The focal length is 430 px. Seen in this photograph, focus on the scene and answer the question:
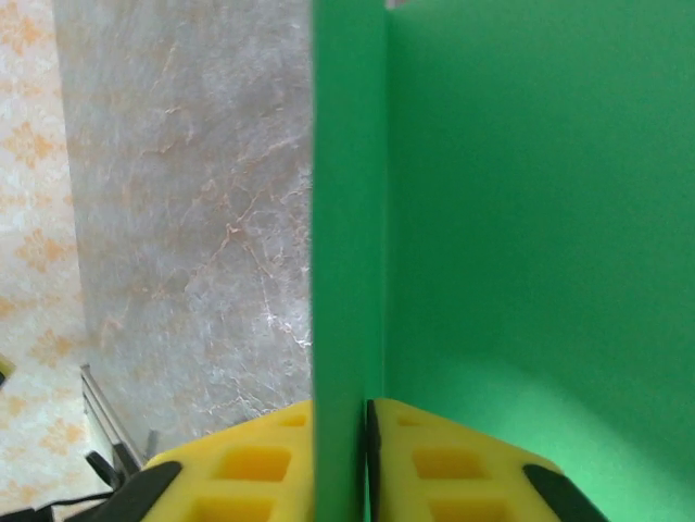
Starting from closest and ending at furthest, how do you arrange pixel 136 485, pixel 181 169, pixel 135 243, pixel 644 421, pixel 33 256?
pixel 136 485 → pixel 644 421 → pixel 181 169 → pixel 135 243 → pixel 33 256

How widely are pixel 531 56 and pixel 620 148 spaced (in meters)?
0.029

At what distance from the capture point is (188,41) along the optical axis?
22.9 centimetres

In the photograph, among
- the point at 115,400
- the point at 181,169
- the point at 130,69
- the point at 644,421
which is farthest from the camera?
the point at 115,400

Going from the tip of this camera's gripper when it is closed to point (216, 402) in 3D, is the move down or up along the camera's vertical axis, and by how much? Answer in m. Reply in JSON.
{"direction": "down", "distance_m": 0.052}

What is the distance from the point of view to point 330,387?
0.059 m

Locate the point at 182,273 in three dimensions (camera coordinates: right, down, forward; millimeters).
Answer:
(-108, 10, 271)

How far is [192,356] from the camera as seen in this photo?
27.6 centimetres

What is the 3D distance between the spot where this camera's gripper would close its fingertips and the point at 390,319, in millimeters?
46

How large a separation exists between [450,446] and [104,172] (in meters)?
0.424

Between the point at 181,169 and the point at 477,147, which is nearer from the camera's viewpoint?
the point at 477,147

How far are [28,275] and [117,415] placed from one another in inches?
10.00

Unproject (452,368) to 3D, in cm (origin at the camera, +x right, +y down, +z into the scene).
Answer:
(2.8, 3.1, 12.0)

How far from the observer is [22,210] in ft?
1.838

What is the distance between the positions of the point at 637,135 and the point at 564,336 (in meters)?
0.045

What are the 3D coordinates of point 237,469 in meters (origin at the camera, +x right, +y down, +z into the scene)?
(-0.019, 0.036, 0.071)

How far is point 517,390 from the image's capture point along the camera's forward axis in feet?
0.346

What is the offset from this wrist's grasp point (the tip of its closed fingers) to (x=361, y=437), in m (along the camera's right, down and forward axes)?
(0.001, -0.001, -0.013)

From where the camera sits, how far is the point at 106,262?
42.9cm

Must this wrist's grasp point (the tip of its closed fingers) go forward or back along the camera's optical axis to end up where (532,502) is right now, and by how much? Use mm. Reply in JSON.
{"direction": "back", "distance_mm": 39}

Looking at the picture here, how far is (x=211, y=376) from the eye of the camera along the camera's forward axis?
25.5 centimetres

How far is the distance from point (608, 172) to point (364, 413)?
0.069m

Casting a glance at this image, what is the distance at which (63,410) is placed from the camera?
625 millimetres

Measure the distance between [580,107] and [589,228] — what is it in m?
0.026

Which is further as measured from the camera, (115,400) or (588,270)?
(115,400)

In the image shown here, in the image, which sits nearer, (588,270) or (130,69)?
(588,270)

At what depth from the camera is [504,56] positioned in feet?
0.324
